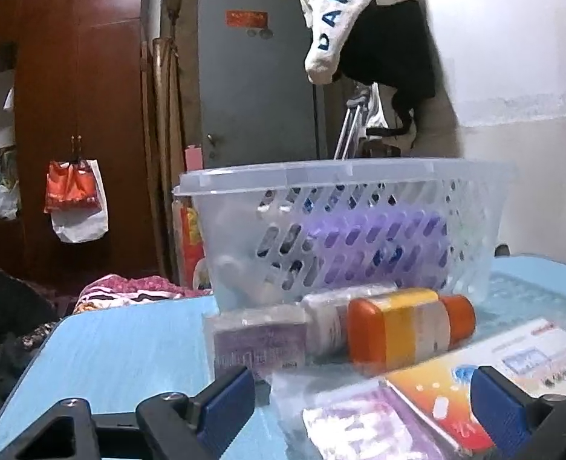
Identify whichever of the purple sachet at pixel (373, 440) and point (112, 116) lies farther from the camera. Point (112, 116)
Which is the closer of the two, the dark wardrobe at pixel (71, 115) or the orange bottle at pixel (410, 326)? The orange bottle
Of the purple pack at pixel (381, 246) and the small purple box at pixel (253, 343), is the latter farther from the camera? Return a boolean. False
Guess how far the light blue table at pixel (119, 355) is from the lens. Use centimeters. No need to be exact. Approximately 32 cm
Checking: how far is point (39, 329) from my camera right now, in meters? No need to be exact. Approximately 1.14 m
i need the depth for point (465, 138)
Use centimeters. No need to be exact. Approximately 133 cm
